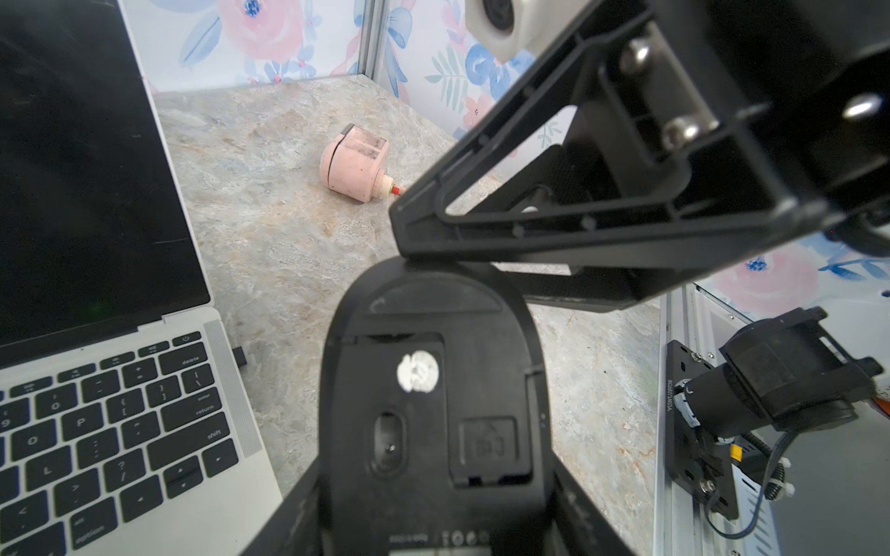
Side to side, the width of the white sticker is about 1.0 centimetres.
